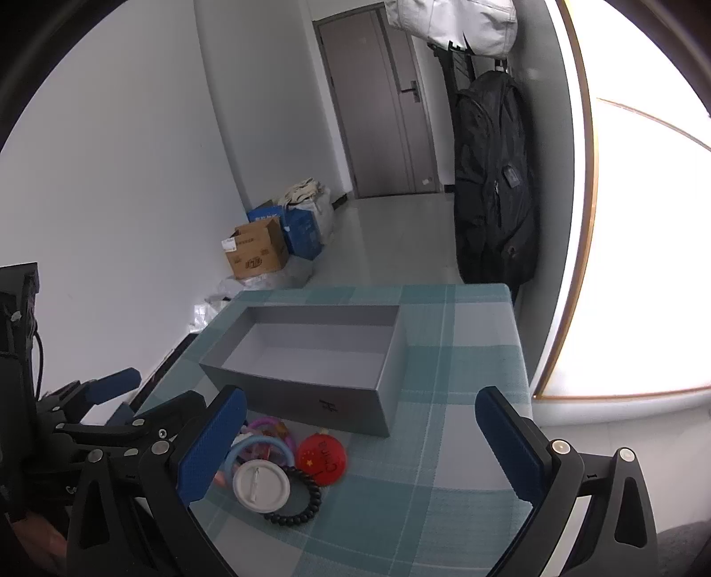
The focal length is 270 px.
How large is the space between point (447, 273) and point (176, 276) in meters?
1.22

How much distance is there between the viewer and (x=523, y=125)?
1.082 feet

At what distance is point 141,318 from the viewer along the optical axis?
0.84 meters

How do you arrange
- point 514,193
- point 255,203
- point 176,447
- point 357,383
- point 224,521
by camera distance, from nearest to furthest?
1. point 176,447
2. point 224,521
3. point 357,383
4. point 514,193
5. point 255,203

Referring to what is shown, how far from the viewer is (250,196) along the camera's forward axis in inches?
55.84

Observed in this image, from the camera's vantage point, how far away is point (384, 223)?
6.130 feet

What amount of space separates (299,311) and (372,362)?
0.09 meters

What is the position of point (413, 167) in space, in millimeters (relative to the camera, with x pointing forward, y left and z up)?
(2252, -473, 1293)

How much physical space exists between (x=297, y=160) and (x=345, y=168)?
0.74m

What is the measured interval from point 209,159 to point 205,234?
395 millimetres

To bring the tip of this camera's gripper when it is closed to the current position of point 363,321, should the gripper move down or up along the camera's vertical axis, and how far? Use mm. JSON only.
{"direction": "up", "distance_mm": 24}

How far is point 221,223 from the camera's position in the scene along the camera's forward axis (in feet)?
3.96

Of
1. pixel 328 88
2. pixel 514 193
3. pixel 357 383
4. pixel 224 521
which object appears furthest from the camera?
pixel 328 88

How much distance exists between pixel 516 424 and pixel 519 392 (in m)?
0.16

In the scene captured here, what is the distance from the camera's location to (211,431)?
0.07m

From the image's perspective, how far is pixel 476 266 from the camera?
0.51 metres

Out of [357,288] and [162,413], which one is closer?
[162,413]

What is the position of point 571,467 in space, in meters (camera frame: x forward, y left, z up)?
(0.049, -0.058, -0.044)

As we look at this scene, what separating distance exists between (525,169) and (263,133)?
5.415 ft

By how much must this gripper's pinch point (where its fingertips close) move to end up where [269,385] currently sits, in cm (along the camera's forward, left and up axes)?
(7.4, 7.5, -2.5)

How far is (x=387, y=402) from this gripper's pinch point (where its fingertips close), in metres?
0.07

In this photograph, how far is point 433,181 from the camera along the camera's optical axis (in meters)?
2.27

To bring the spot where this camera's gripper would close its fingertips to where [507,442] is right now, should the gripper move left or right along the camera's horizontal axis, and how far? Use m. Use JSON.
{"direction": "right", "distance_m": 0.047}

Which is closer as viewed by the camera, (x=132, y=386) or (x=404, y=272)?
(x=132, y=386)

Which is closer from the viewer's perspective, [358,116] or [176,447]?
[176,447]

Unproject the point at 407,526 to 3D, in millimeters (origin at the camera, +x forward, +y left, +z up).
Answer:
(138, -30, -146)

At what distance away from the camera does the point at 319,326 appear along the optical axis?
11.21 inches
